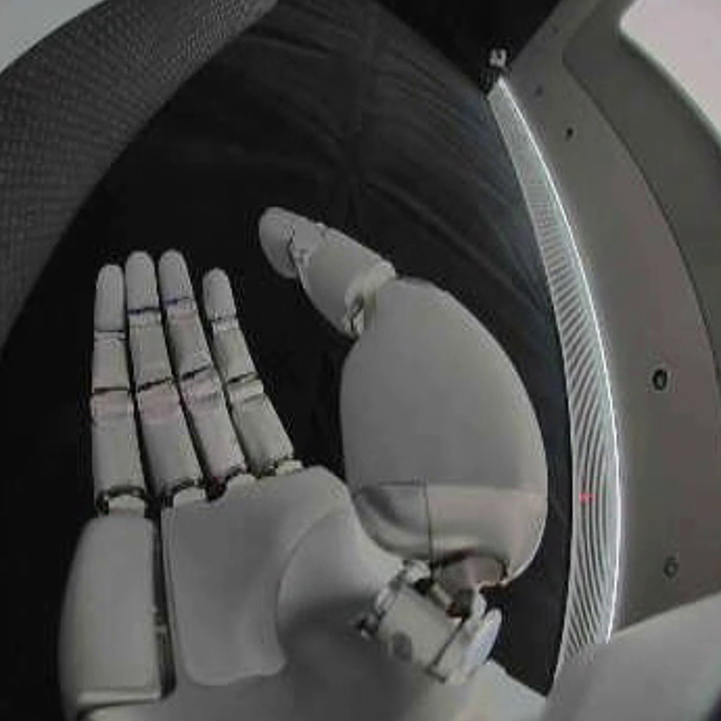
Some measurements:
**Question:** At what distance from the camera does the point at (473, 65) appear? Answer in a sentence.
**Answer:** The camera sees the point at (473, 65) at a depth of 221.2 centimeters.

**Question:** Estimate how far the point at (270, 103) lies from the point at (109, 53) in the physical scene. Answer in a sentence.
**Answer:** Taking depth into account, the point at (109, 53) and the point at (270, 103) are 89.2 centimeters apart.

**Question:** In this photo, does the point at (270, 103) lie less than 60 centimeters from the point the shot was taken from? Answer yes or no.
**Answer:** no

